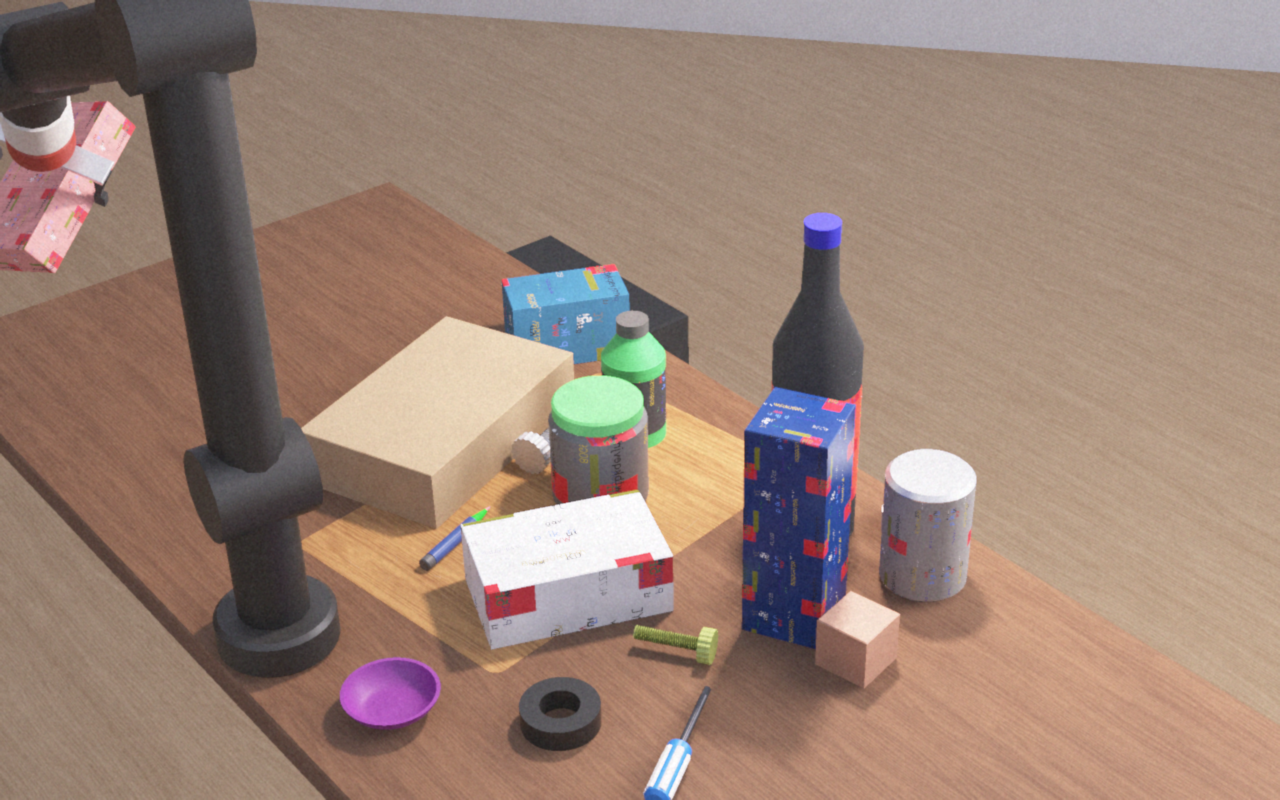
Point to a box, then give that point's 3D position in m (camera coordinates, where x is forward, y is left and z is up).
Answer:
(796, 513), at (1.425, -0.122, -0.088)

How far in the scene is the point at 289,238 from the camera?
2.112 m

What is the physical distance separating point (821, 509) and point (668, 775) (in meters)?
0.235

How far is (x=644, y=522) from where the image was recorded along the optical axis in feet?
5.053

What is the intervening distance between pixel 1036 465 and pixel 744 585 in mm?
1946

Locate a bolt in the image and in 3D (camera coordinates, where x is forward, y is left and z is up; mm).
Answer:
(680,640), at (1476, -33, -194)

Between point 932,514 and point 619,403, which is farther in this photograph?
point 619,403

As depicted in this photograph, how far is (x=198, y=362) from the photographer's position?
134.3 cm

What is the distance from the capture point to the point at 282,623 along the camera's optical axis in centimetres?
146.9

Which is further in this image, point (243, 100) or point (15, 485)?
point (243, 100)

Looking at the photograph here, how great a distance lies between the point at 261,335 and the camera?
1.344 metres

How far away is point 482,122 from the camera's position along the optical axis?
4636 millimetres

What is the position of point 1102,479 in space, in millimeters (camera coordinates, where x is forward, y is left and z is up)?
(3284, -828, -142)

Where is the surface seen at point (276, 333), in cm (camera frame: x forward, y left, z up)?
(193.1, 38.3, 7.0)

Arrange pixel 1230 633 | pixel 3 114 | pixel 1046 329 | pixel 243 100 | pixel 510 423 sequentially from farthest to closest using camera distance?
pixel 243 100 → pixel 1046 329 → pixel 1230 633 → pixel 510 423 → pixel 3 114

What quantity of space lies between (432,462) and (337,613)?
0.181m

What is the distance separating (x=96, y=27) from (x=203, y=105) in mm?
111

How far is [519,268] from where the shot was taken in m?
2.040

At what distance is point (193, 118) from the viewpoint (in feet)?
4.052
